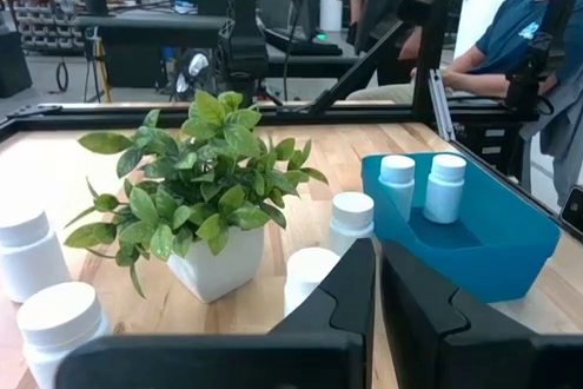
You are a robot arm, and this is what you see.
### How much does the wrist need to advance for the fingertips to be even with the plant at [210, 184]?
~5.4 in

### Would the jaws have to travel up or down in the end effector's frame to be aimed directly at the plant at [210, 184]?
down

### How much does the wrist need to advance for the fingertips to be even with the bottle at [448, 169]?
~12.0 in

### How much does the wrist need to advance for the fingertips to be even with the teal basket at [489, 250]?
~6.4 in

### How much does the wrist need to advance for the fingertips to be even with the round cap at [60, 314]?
~2.5 in

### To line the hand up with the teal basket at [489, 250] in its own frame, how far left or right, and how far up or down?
4.0 in right, then 3.5 in down

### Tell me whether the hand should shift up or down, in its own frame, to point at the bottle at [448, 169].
down

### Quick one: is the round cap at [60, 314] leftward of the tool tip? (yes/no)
yes

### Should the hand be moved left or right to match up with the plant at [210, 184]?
left

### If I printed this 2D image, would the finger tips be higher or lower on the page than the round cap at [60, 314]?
higher

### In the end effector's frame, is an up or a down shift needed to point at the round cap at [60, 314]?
down

